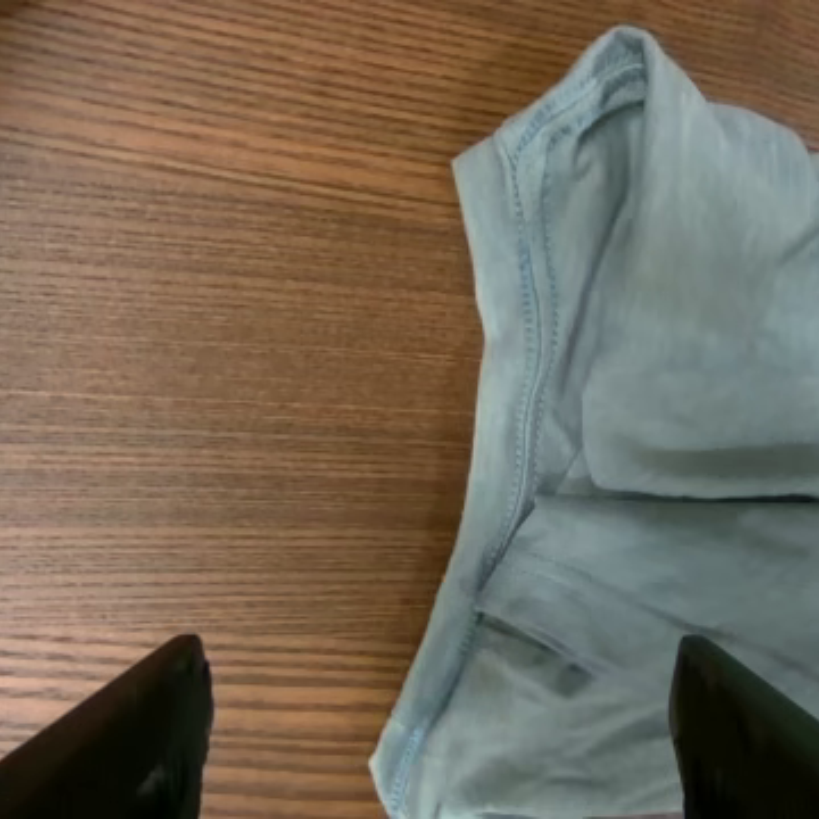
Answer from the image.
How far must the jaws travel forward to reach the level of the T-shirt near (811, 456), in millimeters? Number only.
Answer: 131
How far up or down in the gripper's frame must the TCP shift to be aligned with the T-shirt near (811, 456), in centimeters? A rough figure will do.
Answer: 4 down
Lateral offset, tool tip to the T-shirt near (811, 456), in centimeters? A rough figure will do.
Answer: 11 to the right
